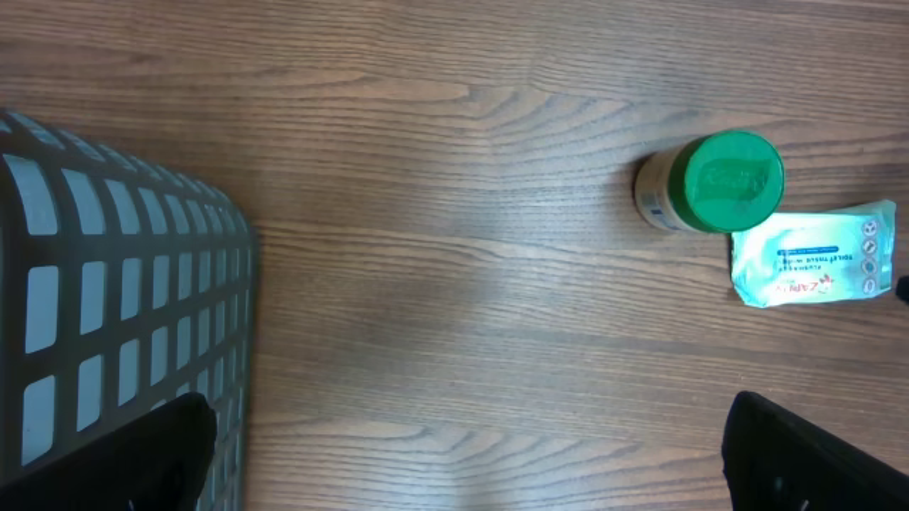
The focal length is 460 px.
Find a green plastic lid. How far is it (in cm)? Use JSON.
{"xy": [727, 175], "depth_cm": 29.3}
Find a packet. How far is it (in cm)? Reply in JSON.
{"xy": [813, 256], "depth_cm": 37.0}
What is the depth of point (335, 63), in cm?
37.0
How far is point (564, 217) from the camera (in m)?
0.379
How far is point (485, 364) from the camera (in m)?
0.389
